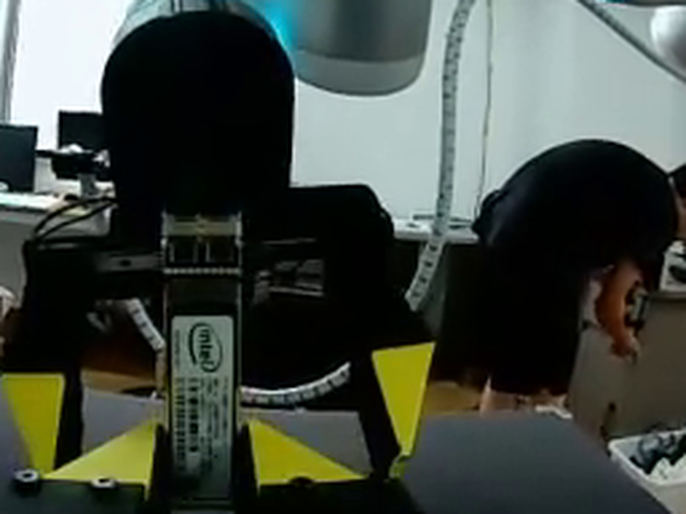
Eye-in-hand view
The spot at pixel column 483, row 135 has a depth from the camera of 120.6 inches.
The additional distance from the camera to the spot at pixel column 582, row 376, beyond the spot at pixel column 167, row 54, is 71.1 inches.
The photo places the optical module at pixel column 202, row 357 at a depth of 4.7 inches.
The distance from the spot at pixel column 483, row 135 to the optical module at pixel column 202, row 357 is 123.5 inches.
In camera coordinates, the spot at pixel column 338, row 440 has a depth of 21.5 inches.
